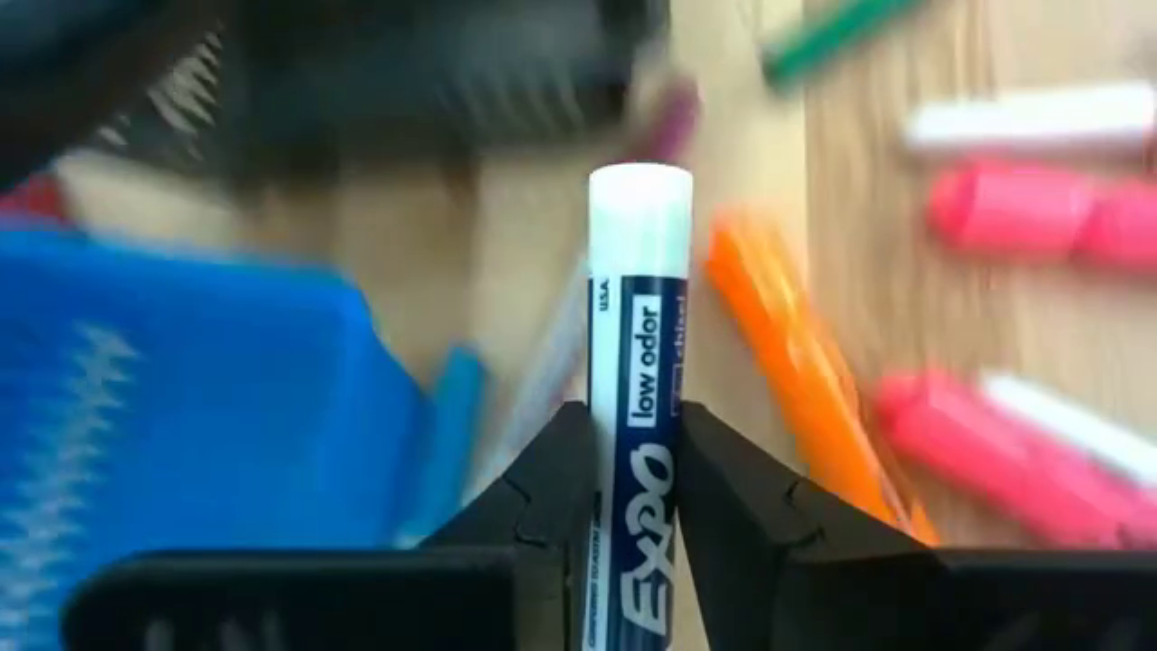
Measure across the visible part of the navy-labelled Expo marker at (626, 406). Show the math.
True size ≈ 1.4 cm
Edge pixels: (589, 406), (679, 408)
Apparent size = √((679 - 589)² + (408 - 406)²) = 90 px
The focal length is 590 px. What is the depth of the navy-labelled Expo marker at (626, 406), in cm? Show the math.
Depth = focal length × true size / apparent size = 590 × 1.4 / 90 = 9.2 cm
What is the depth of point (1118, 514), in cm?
11.4
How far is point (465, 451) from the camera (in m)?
0.15
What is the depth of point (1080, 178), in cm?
14.1
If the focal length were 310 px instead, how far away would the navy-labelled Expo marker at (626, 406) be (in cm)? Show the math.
Depth = focal length × true size / apparent size = 310 × 1.4 / 90 = 4.8 cm
